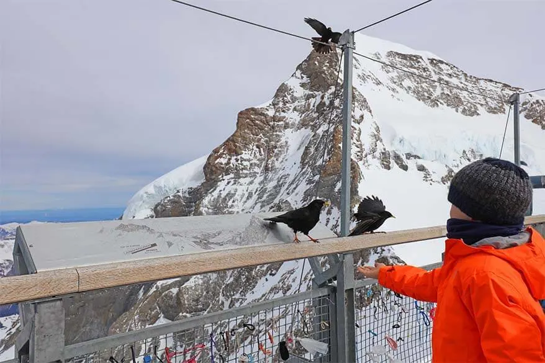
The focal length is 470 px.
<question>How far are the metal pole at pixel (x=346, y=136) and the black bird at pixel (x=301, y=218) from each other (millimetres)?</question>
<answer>609 mm.</answer>
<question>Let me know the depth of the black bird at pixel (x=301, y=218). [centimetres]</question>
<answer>243.5 cm.</answer>
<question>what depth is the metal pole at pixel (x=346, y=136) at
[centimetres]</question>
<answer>272.2 cm.</answer>
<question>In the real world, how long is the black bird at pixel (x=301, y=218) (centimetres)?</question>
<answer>34.9 cm.</answer>
